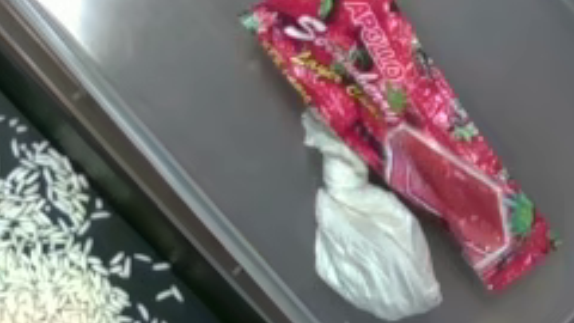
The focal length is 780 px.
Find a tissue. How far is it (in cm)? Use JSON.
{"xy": [371, 242], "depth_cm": 26.0}
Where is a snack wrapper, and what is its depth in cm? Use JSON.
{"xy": [419, 128], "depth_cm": 27.8}
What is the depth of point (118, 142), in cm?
27.2
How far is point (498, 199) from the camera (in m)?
0.279
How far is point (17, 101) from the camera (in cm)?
27.6
